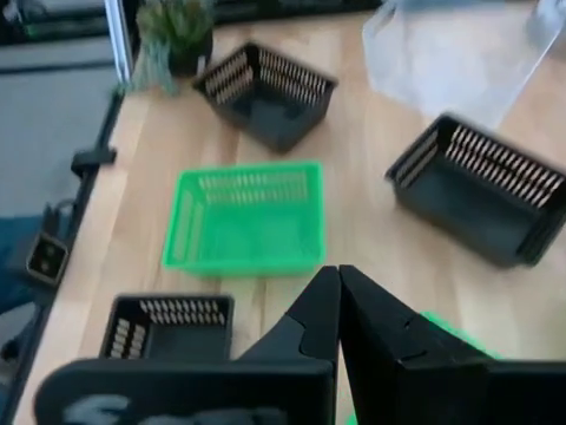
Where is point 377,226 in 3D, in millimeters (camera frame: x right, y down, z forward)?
(101, 14, 400)

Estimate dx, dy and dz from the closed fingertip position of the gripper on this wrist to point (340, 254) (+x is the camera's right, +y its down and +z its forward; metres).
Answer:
(0.044, 0.024, 0.281)

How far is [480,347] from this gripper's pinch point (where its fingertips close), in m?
0.286

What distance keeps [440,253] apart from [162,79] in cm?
44.0

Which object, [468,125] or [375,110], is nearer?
[468,125]

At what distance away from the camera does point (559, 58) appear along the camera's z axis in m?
0.486

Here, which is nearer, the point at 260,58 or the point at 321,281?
the point at 321,281

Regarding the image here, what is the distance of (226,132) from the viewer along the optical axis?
501mm

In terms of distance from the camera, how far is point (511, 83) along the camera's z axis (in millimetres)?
476

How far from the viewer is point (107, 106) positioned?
22.13 inches

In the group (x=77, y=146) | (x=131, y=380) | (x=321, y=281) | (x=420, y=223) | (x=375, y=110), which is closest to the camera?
(x=131, y=380)

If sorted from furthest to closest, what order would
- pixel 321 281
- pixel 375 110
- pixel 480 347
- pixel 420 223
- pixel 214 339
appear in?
pixel 375 110 > pixel 420 223 > pixel 214 339 > pixel 480 347 > pixel 321 281

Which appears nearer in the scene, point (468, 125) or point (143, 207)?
point (468, 125)

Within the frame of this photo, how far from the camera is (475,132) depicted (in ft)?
1.264

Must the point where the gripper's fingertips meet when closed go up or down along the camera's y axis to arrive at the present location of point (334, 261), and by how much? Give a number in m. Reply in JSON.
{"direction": "down", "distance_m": 0.031}

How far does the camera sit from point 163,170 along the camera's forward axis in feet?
1.585

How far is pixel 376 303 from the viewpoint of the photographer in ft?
0.255

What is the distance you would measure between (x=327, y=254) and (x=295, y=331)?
329 millimetres

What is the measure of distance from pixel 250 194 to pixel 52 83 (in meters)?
1.985

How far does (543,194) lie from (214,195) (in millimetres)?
341

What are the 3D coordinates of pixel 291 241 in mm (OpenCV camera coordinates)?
(10, 31, 403)

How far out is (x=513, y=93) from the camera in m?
0.466

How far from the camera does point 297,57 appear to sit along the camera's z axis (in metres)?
0.560

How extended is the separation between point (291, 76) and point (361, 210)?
0.205 meters

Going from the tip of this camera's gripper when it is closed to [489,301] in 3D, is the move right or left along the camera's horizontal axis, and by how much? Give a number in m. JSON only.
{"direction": "right", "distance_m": 0.176}

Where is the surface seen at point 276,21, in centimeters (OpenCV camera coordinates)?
(-1.0, -30.5, 61.1)

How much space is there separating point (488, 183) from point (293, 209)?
21.5cm
